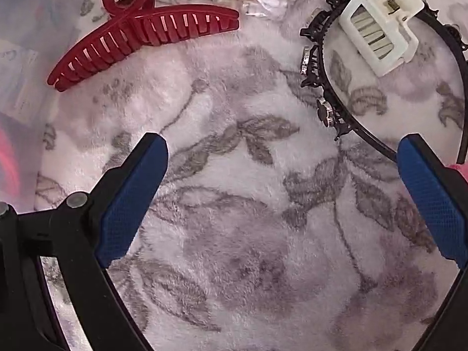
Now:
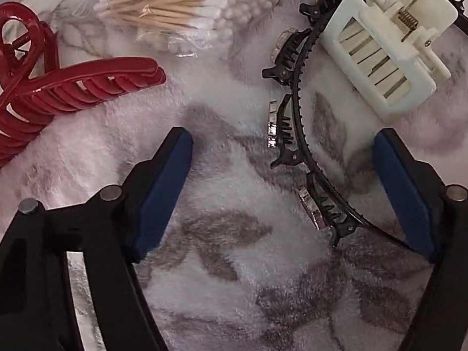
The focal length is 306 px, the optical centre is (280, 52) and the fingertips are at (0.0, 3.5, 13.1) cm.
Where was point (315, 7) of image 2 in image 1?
out of view
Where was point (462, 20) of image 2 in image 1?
[434, 22]
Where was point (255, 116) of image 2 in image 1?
[293, 59]
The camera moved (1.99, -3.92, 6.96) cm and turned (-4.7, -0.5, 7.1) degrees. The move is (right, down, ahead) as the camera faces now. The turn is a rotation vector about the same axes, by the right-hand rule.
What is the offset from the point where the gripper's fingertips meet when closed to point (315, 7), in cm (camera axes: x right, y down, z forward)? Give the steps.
In image 1: out of view, so can't triangulate
Depth by eye ≈ 13.9 cm
Right of the camera = (x - centre x) * depth / focal length = (315 - 280) * 13.9 / 306 = 1.6 cm
Down from the camera = (y - centre y) * depth / focal length = (7 - 52) * 13.9 / 306 = -2.0 cm
Offset = (right, down, depth) - fingertips = (1.6, -2.0, 13.9) - (0.0, 3.5, 13.1) = (1.6, -5.5, 0.8) cm
Between the fingers? no
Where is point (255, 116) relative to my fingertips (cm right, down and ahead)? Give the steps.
In image 1: (293, 59)
Lens distortion: small
With the camera's turn undone = (293, 59) rotated by (4.7, 0.5, -7.1) degrees = (295, 32)
Disparity in y = 32 - 116 = -84 px
Pixels from centre = 32 - 52 = -20 px
Depth = (focal length * move down - pixels from centre * move ahead) / disparity = (306 * (-3.92) - (-20) * 6.96) / (-84) = (-1199.52 - (-139.2)) / (-84) = -1060.32 / (-84) = 12.6 cm
Right of the camera = (x - centre x) * depth / focal length = (255 - 280) * 12.6 / 306 = -1.0 cm
Down from the camera = (y - centre y) * depth / focal length = (116 - 52) * 12.6 / 306 = 2.6 cm
Offset = (right, down, depth) - fingertips = (-1.0, 2.6, 12.6) - (0.0, 3.5, 13.1) = (-1.0, -0.9, -0.5) cm
Between the fingers? yes
